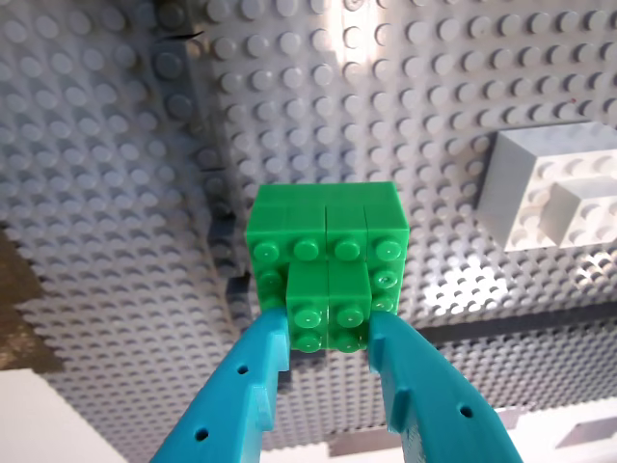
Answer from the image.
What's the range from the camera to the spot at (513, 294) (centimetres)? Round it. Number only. 14
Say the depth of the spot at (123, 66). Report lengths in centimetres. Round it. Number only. 8
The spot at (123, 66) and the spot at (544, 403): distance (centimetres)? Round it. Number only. 28
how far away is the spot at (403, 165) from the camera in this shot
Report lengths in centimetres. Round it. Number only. 10
